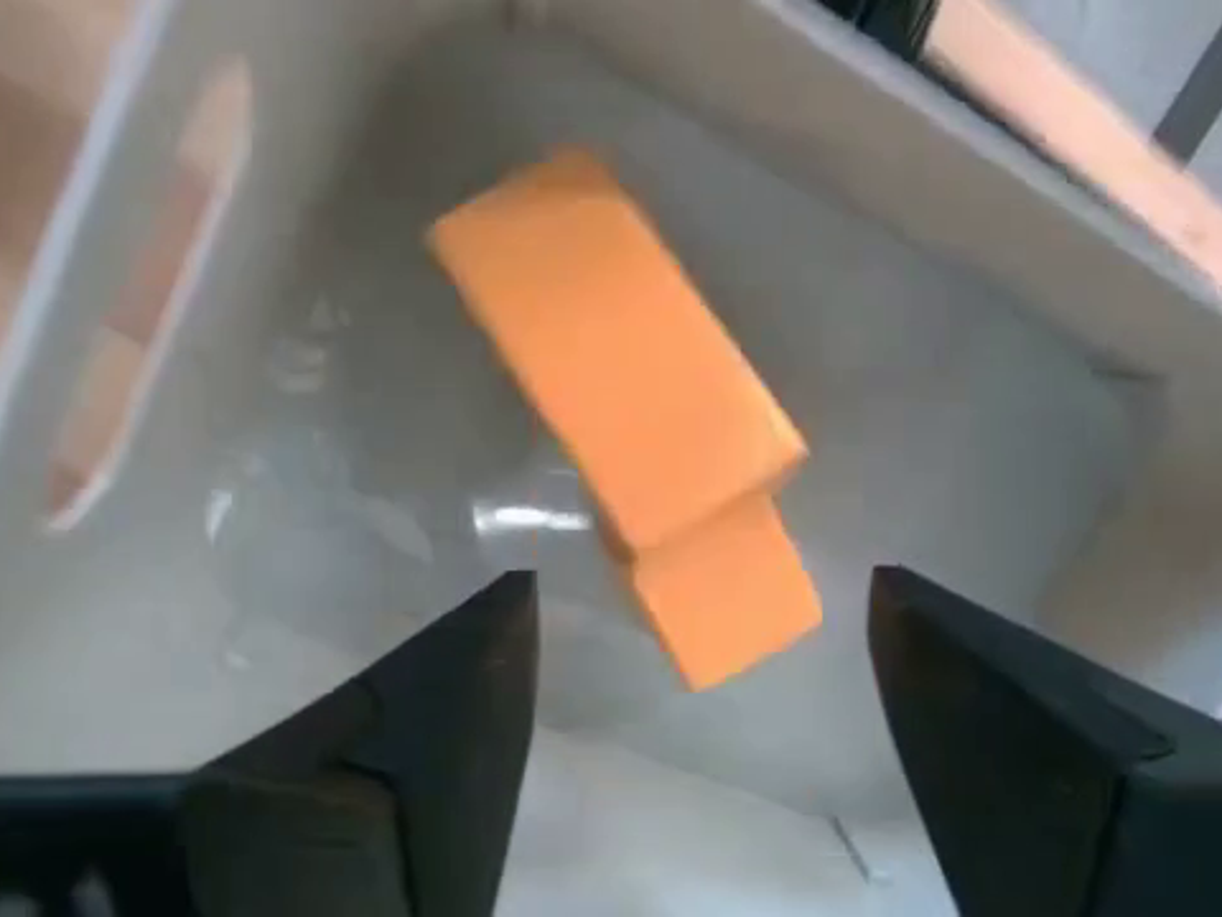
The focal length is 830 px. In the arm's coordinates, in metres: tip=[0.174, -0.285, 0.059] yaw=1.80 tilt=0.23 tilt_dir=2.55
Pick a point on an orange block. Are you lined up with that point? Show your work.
Orange block: at (678, 434)
Spot straight below the gripper: (664, 529)
Error right in the picture ~ 0.003 m
Error up in the picture ~ 0.016 m
Picture right, in the arm's axes = (cos(yaw), sin(yaw)) = (cos(1.80), sin(1.80)) = (-0.227, 0.974)
Picture up, in the arm's axes = (-sin(yaw), cos(yaw)) = (-0.974, -0.227)
Move = error right * picture right + error up * picture up = 0.003 * (-0.227, 0.974) + 0.016 * (-0.974, -0.227) = (-0.016, -0.001) m
Target = tip + move = (0.174, -0.285) + (-0.016, -0.001) = (0.158, -0.286) m
Distance to move = sqrt((-0.016)**2 + (-0.001)**2) = 0.016 m
Lined up (within 0.02 m)? 0.016 < 0.02, so yes
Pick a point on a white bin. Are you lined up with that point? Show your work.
White bin: at (1154, 480)
Spot straight below the gripper: (664, 529)
Error right in the picture ~ 0.119 m
Error up in the picture ~ -0.002 m
Picture right, in the arm's axes = (cos(yaw), sin(yaw)) = (cos(1.80), sin(1.80)) = (-0.227, 0.974)
Picture up, in the arm's axes = (-sin(yaw), cos(yaw)) = (-0.974, -0.227)
Move = error right * picture right + error up * picture up = 0.119 * (-0.227, 0.974) + (-0.002) * (-0.974, -0.227) = (-0.025, 0.116) m
Target = tip + move = (0.174, -0.285) + (-0.025, 0.116) = (0.149, -0.169) m
Distance to move = sqrt((-0.025)**2 + 0.116**2) = 0.119 m
Lined up (within 0.02 m)? 0.119 >= 0.02, so no
